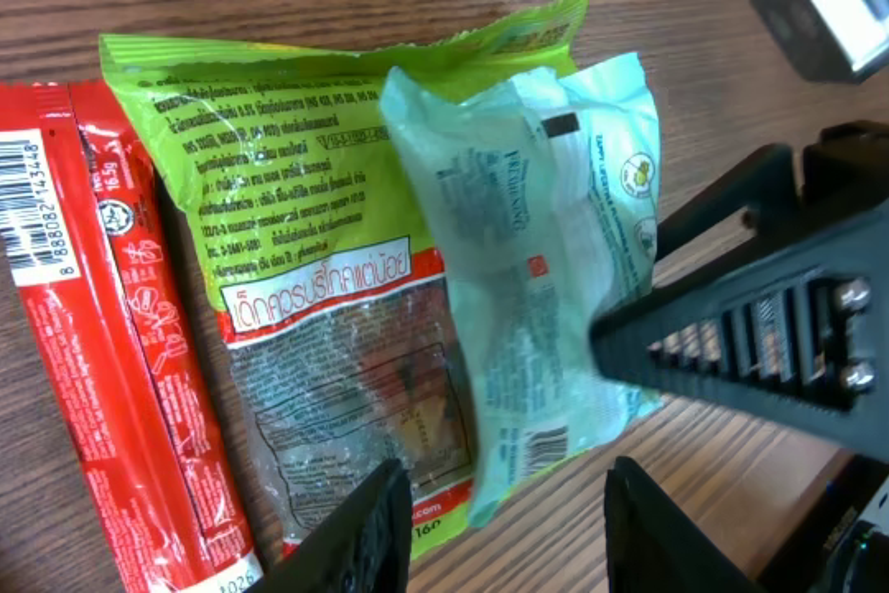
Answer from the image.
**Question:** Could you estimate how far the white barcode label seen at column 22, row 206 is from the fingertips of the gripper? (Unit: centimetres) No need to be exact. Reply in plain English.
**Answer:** The white barcode label seen at column 22, row 206 lies roughly 12 cm from the fingertips.

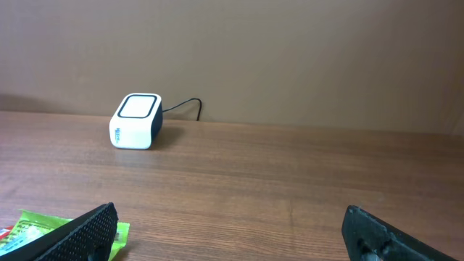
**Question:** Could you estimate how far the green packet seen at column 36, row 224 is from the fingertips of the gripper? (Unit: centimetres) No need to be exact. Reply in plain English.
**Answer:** The green packet seen at column 36, row 224 lies roughly 31 cm from the fingertips.

